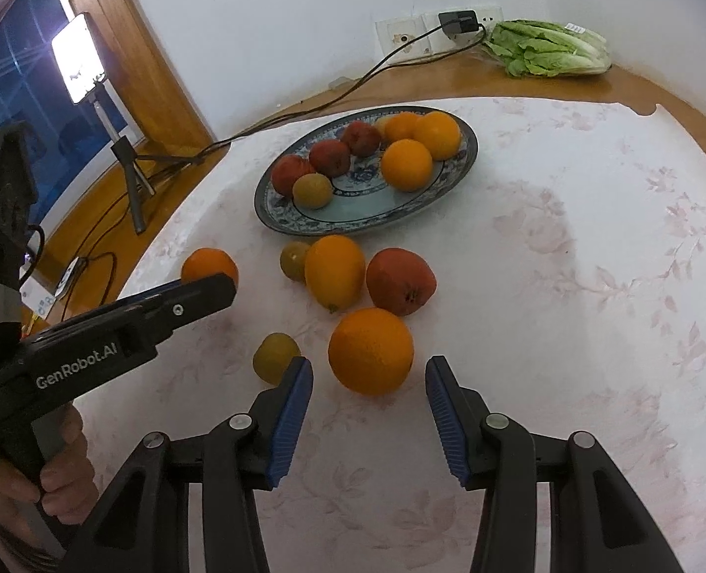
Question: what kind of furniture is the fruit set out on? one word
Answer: Table

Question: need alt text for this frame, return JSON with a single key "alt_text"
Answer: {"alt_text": "A black gripper reaching toward an orange fruit, with more fruit, a patterned plate and a leafy green vegetable behind it"}

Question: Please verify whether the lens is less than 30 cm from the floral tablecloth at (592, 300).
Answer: yes

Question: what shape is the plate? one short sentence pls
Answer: The plate is round, though it looks oval from this angle.

